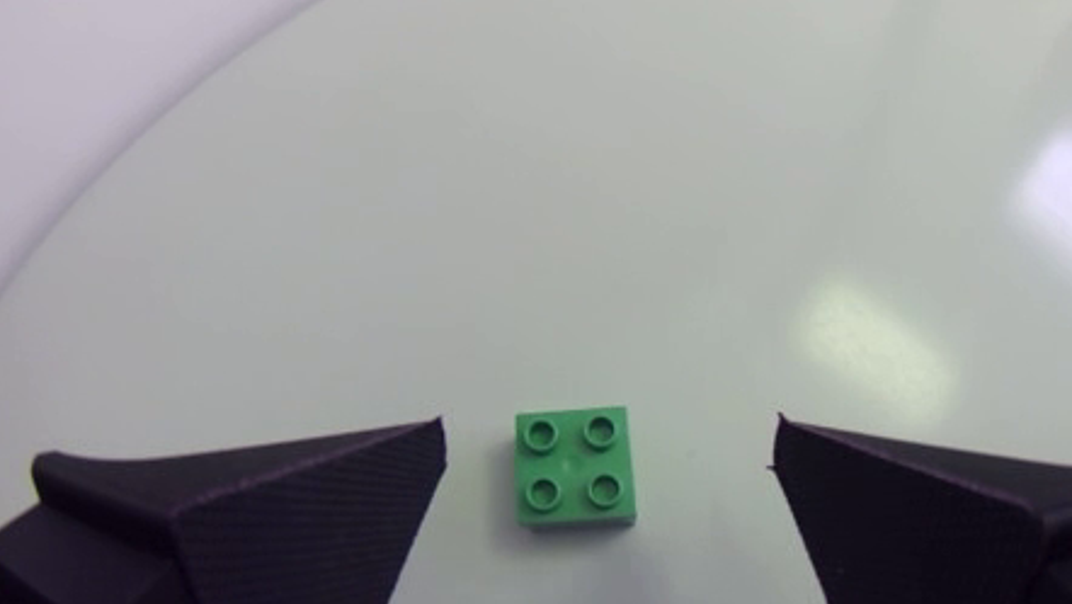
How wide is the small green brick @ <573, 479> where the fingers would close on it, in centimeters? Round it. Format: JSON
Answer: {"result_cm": 3}
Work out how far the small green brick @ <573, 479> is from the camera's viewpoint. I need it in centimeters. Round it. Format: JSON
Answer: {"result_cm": 14}
